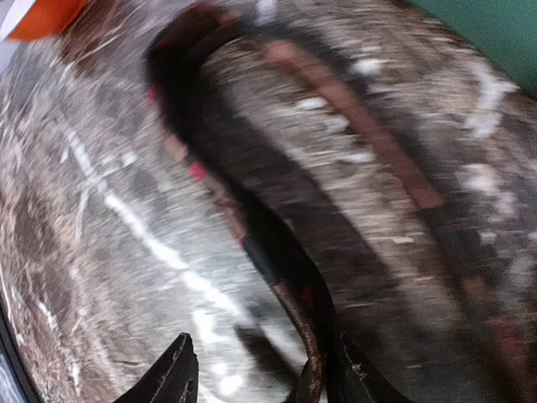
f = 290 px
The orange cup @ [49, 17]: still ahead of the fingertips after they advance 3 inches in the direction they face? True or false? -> true
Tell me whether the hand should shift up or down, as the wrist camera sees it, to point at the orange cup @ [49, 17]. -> Looks like up.
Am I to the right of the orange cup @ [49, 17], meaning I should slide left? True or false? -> true
